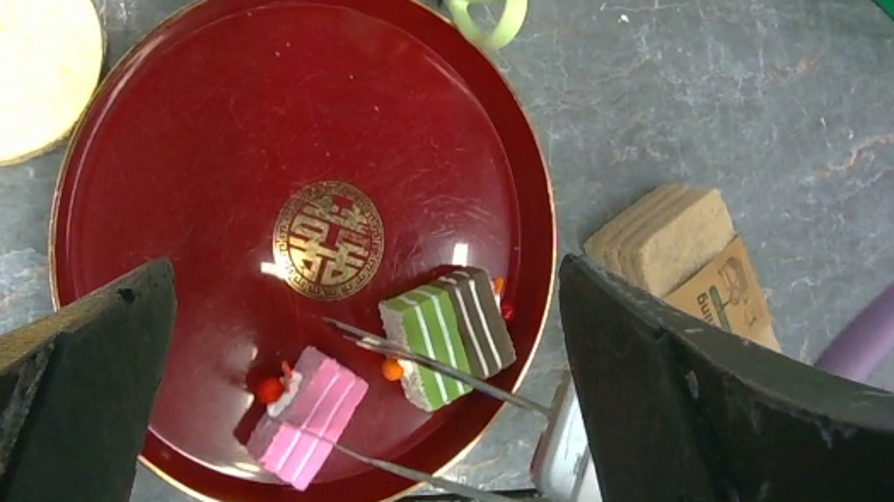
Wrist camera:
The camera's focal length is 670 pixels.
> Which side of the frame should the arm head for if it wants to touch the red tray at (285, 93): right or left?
left
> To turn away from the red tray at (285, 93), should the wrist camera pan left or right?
right
